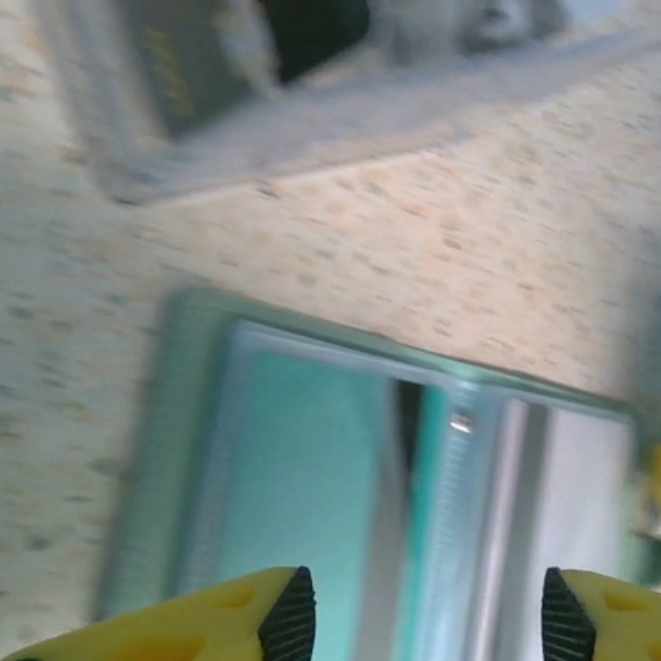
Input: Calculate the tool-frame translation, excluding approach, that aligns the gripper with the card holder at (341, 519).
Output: left by 0.021 m / down by 0.024 m
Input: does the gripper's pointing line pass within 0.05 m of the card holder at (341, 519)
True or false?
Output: true
